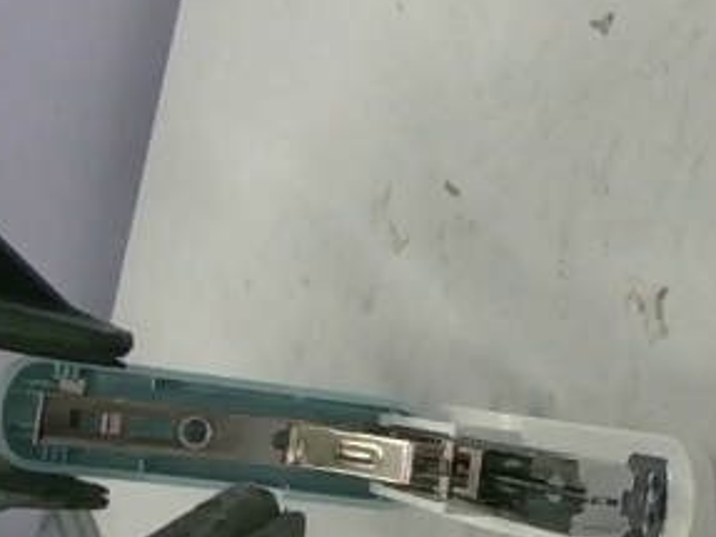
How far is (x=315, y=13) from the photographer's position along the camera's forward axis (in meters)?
0.545

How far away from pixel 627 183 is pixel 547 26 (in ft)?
0.251

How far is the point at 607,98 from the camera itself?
33.1cm

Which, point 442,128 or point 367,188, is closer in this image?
point 442,128

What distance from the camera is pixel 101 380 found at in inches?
10.52

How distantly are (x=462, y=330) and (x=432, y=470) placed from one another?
14.8cm

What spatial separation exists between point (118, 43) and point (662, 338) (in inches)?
22.39

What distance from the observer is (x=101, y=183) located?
31.84 inches

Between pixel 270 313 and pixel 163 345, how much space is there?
0.548 ft

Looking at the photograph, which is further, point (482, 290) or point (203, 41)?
point (203, 41)

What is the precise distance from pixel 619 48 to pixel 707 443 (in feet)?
0.416

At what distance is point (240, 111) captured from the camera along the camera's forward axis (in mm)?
624

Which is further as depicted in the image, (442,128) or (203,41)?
(203,41)

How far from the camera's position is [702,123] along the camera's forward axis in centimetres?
29.2

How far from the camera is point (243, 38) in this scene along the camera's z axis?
633 mm

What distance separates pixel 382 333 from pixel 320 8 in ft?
0.598

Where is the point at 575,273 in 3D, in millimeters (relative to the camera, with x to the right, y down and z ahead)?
(68, 1, 333)

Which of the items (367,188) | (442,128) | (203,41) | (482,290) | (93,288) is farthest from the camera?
(93,288)

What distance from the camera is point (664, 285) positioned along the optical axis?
0.966 ft

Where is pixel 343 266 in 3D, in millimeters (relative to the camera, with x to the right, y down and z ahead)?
(-5, 0, 482)

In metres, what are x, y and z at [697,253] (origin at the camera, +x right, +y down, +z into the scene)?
(0.092, -0.004, 0.285)

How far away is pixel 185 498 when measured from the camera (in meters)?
0.622

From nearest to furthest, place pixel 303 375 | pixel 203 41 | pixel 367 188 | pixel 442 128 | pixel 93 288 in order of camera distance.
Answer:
1. pixel 442 128
2. pixel 367 188
3. pixel 303 375
4. pixel 203 41
5. pixel 93 288
